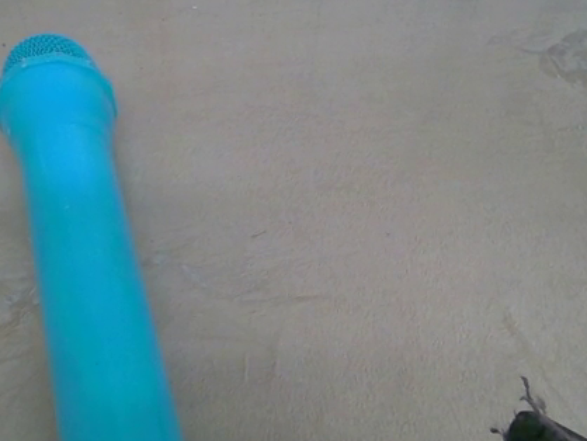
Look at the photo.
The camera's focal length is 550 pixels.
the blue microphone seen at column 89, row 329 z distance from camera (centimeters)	14.7
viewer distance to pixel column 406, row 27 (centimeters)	32.9
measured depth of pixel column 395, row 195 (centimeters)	23.5
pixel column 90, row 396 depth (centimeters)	13.6
